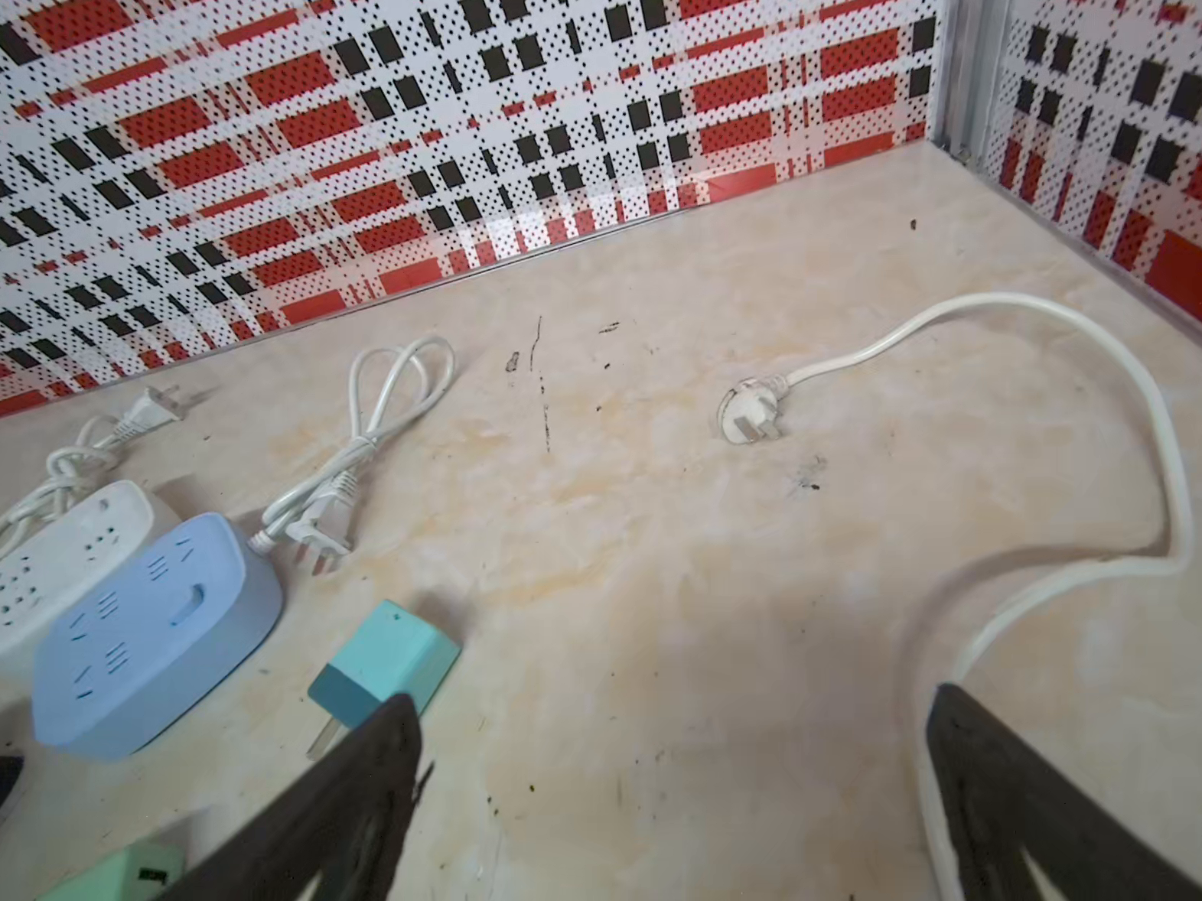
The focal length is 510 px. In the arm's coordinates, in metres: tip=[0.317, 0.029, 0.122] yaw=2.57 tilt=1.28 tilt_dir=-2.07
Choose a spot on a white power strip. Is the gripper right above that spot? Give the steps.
White power strip: at (119, 520)
Where the gripper would land: (739, 847)
Error right in the picture ≈ -0.360 m
Error up in the picture ≈ 0.162 m
Picture right, in the arm's axes = (cos(yaw), sin(yaw)) = (cos(2.57), sin(2.57)) = (-0.841, 0.541)
Picture up, in the arm's axes = (-sin(yaw), cos(yaw)) = (-0.541, -0.841)
Move = error right * picture right + error up * picture up = -0.360 * (-0.841, 0.541) + 0.162 * (-0.541, -0.841) = (0.215, -0.331) m
New position = tip + move = (0.317, 0.029) + (0.215, -0.331) = (0.532, -0.302) m
Distance to move = sqrt(0.215^2 + (-0.331)^2) = 0.395 m
Lined up (within 0.02 m)? 0.395 >= 0.02, so no
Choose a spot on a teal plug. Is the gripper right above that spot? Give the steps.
Teal plug: at (400, 654)
Where the gripper would land: (739, 847)
Error right in the picture ≈ -0.132 m
Error up in the picture ≈ 0.063 m
Picture right, in the arm's axes = (cos(yaw), sin(yaw)) = (cos(2.57), sin(2.57)) = (-0.841, 0.541)
Picture up, in the arm's axes = (-sin(yaw), cos(yaw)) = (-0.541, -0.841)
Move = error right * picture right + error up * picture up = -0.132 * (-0.841, 0.541) + 0.063 * (-0.541, -0.841) = (0.077, -0.124) m
New position = tip + move = (0.317, 0.029) + (0.077, -0.124) = (0.394, -0.095) m
Distance to move = sqrt(0.077^2 + (-0.124)^2) = 0.146 m
Lined up (within 0.02 m)? 0.146 >= 0.02, so no
